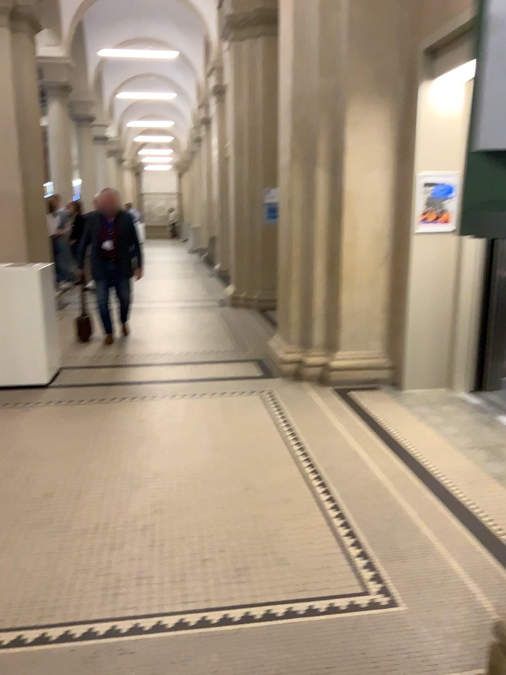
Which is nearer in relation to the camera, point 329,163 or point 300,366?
point 329,163

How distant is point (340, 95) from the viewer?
177 inches

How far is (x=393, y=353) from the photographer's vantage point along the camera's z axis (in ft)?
15.7

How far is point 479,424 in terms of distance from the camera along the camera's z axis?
393 centimetres

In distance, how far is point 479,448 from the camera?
11.5 feet

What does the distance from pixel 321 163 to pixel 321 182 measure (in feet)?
0.48

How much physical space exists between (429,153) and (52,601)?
3912mm

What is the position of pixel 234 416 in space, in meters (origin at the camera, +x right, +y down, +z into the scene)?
(-0.14, 0.58, 4.02)

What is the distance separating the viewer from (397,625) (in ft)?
6.56

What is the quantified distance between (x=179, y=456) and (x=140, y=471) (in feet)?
0.94

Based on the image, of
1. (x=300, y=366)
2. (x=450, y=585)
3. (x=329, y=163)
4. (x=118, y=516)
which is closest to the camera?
(x=450, y=585)

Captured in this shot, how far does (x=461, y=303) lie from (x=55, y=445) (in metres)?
3.22

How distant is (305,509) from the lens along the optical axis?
2.79 meters

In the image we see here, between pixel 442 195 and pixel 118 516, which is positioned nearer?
pixel 118 516

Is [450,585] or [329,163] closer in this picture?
[450,585]

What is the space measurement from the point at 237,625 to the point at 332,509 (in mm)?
912

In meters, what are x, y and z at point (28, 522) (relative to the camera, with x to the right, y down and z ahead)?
(-1.07, 0.89, 2.67)

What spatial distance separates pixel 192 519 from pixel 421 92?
3.54 meters

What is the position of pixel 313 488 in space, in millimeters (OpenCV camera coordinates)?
(318, 813, 2998)

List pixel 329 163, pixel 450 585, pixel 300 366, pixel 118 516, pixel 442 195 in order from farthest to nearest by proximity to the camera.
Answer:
pixel 300 366 → pixel 329 163 → pixel 442 195 → pixel 118 516 → pixel 450 585

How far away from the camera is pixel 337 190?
4652 mm

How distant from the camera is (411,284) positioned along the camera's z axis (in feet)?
14.8

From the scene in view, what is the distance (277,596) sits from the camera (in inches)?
84.8
